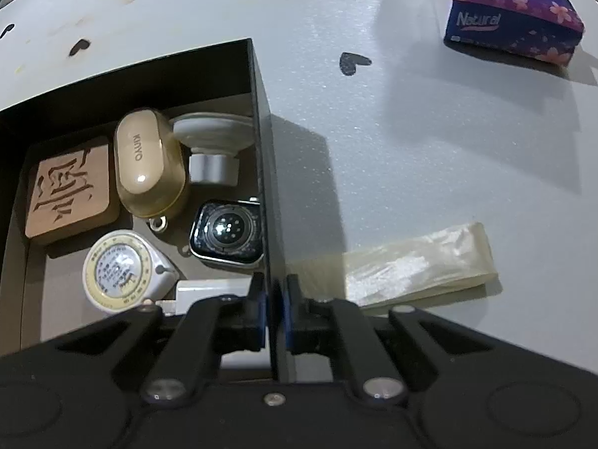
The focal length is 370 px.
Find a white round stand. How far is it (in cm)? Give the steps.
Pixel: (214, 134)
Edges: (211, 184), (213, 113)
Span in pixels = sqrt((213 - 211)**2 + (184 - 113)**2) = 71 px
Actual span ~ 3.9 cm
Distance from the camera = focal length * actual span / span in pixels = 370 * 3.9 / 71 = 20.3 cm
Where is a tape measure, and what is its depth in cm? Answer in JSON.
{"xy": [119, 271], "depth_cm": 19.7}
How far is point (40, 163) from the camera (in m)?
0.240
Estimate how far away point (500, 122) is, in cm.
22.4
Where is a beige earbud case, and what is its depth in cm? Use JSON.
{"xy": [149, 164], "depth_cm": 20.0}
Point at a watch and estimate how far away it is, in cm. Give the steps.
Pixel: (226, 229)
Edges: (225, 264), (227, 202)
Span in pixels = sqrt((227 - 225)**2 + (264 - 202)**2) = 62 px
Actual span ~ 3.5 cm
Distance from the camera = focal length * actual span / span in pixels = 370 * 3.5 / 62 = 20.9 cm
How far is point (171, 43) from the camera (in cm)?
30.9
